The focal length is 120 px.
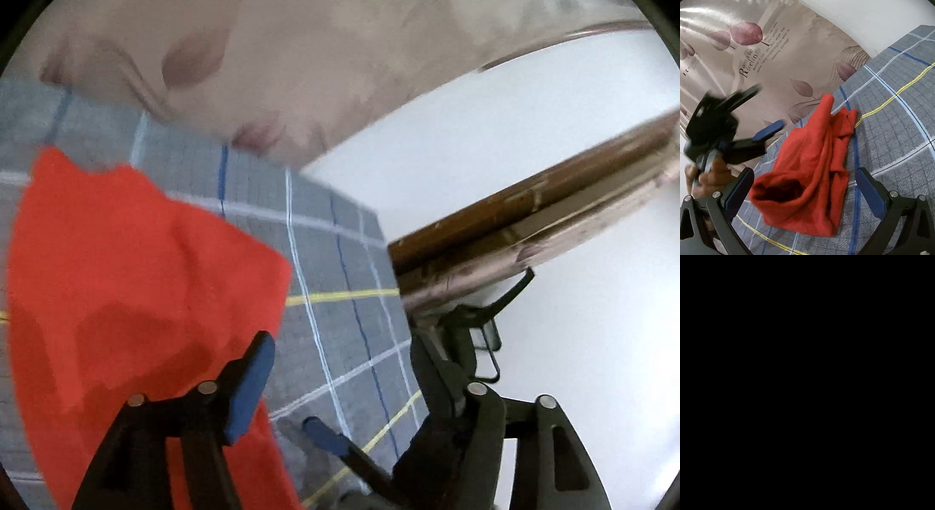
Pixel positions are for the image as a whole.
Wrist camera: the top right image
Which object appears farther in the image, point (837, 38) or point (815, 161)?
point (837, 38)

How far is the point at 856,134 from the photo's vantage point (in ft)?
0.644

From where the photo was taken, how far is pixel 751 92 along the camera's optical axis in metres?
0.133

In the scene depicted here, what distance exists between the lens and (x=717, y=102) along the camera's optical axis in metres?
0.121

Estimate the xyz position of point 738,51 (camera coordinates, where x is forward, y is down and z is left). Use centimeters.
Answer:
(29.9, -25.8, 22.8)

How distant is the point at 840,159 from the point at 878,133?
0.069m

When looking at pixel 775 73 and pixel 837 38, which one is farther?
pixel 775 73

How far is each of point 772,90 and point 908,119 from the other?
41.2 centimetres

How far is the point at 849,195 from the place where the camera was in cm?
12.9

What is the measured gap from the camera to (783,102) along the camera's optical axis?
1.490 ft

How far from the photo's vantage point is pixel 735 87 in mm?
448

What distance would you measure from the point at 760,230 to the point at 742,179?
0.880 feet

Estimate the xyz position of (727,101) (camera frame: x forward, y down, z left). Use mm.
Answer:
(127, -35, 102)

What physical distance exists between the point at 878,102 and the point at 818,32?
25.3cm

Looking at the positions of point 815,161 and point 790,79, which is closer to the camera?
point 815,161

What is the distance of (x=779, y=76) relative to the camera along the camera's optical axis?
0.363 m

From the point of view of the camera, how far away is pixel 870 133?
0.554 feet
